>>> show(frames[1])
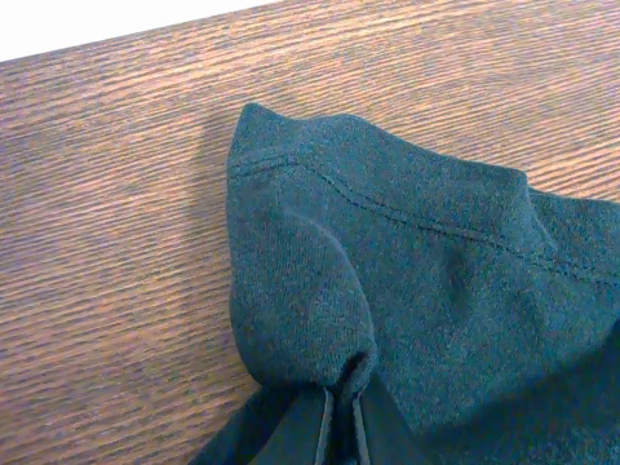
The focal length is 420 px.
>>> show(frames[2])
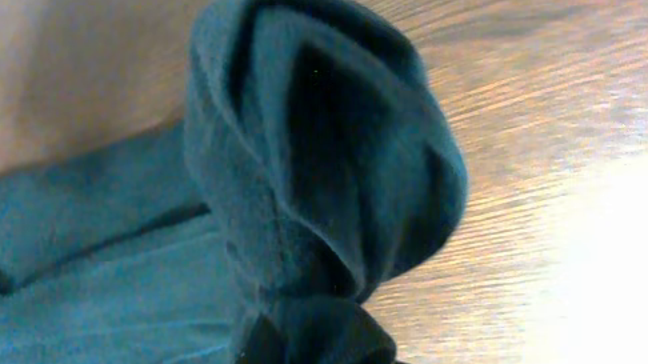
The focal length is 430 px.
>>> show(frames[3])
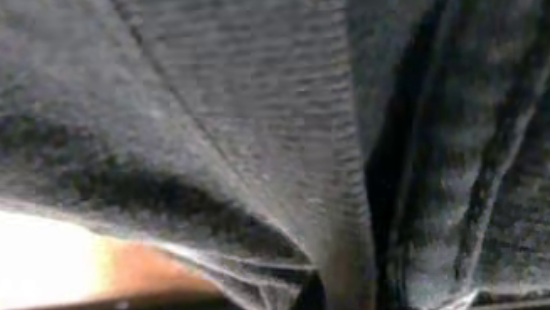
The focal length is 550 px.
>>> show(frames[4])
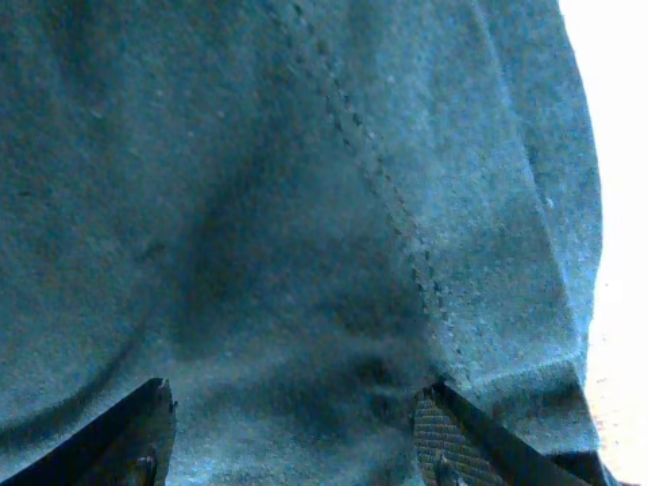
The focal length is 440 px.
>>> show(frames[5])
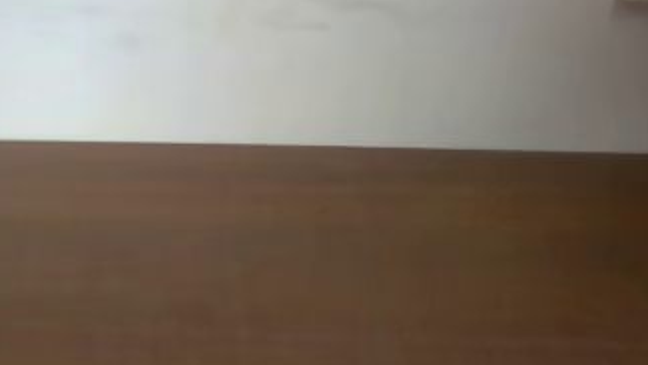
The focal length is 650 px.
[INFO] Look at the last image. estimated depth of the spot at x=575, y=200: 57.9 cm
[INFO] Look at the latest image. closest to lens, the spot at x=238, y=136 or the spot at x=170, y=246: the spot at x=170, y=246
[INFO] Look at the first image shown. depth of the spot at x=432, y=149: 12.7 cm
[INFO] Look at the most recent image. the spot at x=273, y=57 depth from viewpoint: 59.5 cm
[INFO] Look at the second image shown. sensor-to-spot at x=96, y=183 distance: 30.6 cm
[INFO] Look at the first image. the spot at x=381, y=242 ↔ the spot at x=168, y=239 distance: 5.9 cm
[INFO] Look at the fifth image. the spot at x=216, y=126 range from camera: 61.7 cm
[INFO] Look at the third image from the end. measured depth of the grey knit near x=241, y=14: 6.5 cm
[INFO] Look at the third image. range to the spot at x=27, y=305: 33.2 cm
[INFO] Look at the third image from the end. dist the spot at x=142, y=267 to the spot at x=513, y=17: 23.2 cm
